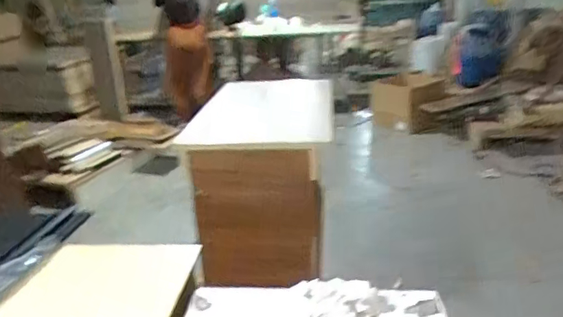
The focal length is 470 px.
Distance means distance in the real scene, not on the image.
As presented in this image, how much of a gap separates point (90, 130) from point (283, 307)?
7.467 ft

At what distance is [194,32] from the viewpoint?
2640 millimetres

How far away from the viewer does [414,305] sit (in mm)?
765

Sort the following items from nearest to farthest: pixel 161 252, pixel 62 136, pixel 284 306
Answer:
pixel 284 306, pixel 161 252, pixel 62 136

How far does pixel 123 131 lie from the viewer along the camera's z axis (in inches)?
105.09

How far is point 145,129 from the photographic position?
108.22 inches

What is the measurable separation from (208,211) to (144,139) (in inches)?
65.70

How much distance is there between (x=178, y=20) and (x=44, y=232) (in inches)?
74.84

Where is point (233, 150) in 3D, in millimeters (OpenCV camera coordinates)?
(-107, -18, 1050)

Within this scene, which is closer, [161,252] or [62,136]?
[161,252]

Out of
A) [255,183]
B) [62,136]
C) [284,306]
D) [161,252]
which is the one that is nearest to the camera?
[284,306]

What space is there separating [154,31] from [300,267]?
1980mm

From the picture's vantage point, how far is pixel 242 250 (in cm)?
127.4

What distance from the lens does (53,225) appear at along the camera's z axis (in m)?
0.91

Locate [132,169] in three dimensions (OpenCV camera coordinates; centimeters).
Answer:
(-88.1, 6.7, 277.6)

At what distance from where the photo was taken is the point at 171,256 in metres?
0.89

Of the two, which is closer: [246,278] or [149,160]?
[246,278]

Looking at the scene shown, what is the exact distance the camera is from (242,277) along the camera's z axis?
1.34m

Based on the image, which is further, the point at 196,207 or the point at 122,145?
the point at 122,145

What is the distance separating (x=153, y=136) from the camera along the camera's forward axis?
8.992 feet

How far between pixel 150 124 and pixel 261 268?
1713 millimetres

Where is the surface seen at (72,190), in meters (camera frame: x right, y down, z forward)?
(-1.077, 0.165, 2.413)

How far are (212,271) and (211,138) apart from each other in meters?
1.06
